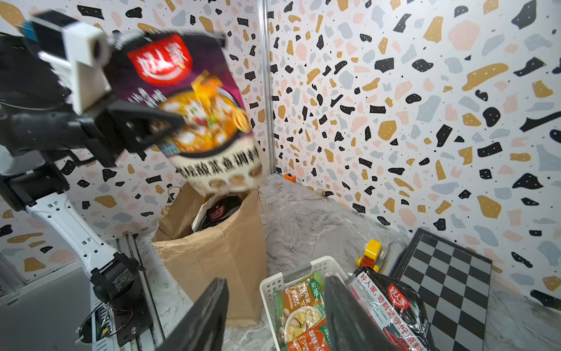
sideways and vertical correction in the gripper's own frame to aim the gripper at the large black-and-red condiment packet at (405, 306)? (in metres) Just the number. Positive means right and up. (0.241, -0.283)
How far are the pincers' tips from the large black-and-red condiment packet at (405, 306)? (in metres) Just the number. 0.407
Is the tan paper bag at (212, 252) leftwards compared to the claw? Yes
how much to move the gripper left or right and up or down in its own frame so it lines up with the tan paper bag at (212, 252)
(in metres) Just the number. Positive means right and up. (-0.122, -0.198)
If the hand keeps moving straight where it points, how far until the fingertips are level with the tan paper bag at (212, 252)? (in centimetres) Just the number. 20.5
